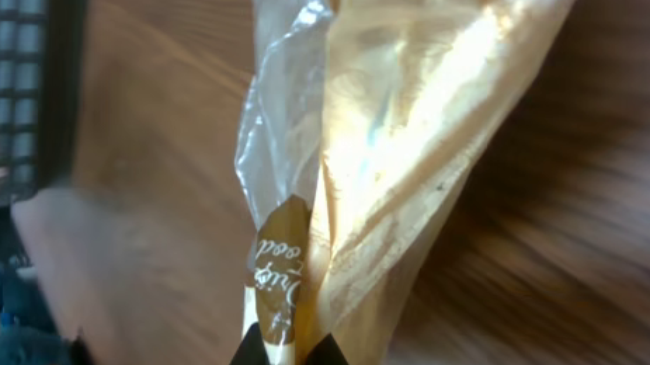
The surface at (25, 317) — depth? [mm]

1810 millimeters

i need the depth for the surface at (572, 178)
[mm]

140 millimeters

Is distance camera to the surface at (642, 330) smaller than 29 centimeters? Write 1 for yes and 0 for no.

1

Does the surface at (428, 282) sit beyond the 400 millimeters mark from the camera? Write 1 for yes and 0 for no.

0

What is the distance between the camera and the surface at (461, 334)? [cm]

17 centimeters

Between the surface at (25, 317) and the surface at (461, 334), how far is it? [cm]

215 centimeters

